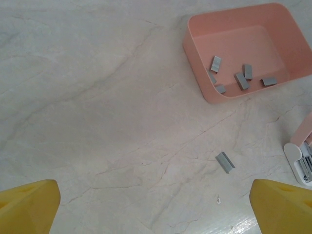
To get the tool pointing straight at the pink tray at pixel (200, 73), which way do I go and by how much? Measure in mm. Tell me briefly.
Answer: Just 66 mm right and 11 mm up.
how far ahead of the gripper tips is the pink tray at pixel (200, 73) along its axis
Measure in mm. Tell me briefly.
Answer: Around 196 mm forward.
